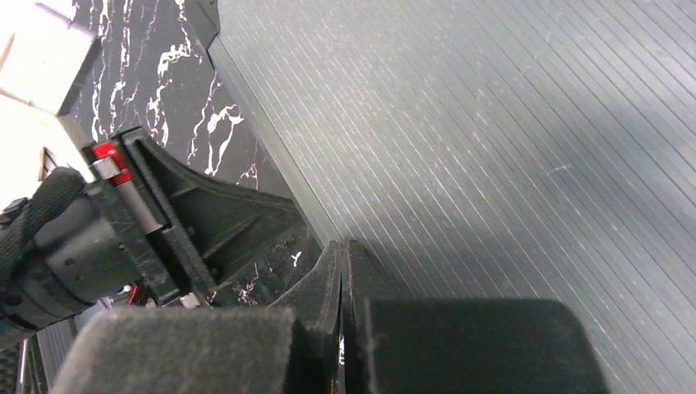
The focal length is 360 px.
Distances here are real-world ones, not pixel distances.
The point at (37, 52) and the point at (186, 79) sit about twenty-three centimetres from each other.
The nearer to the camera, of the point at (590, 209) and the point at (94, 209), is the point at (590, 209).
The real-world distance between the point at (94, 209) and the point at (590, 209) is approximately twenty-one centimetres.
The range offset of the point at (226, 257) beyond the point at (38, 265) is five centimetres.
Comparing how far the point at (37, 52) and the point at (186, 79) are from the camera, the nearer is the point at (37, 52).
Relative to the camera, the point at (260, 15) sits at a depth of sixteen centimetres.
